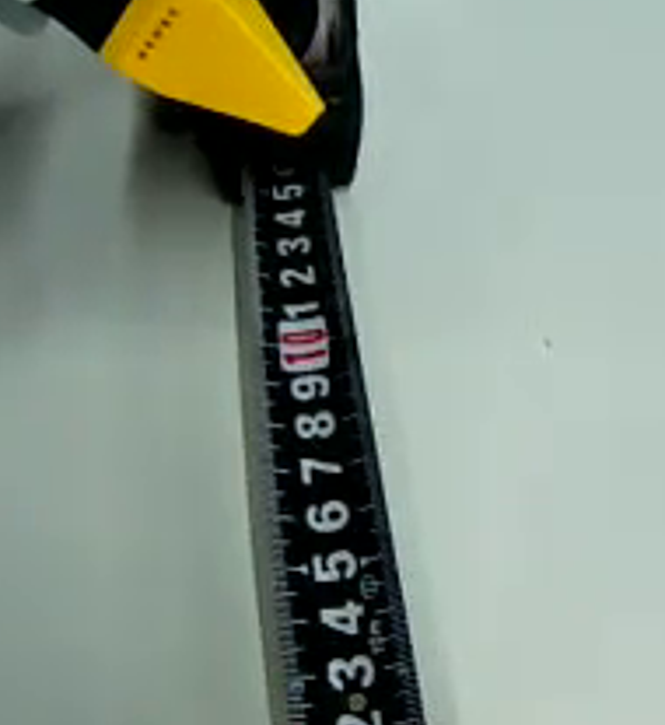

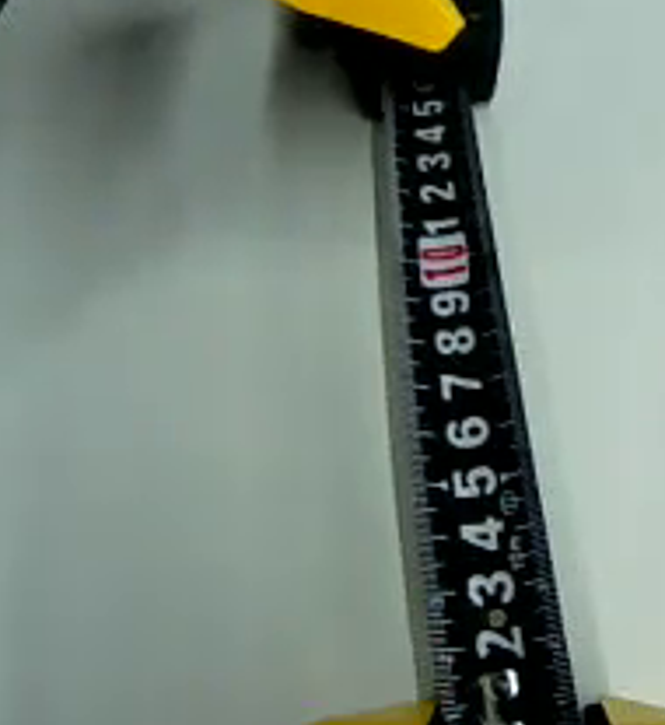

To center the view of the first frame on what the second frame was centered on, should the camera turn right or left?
left
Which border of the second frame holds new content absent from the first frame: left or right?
left
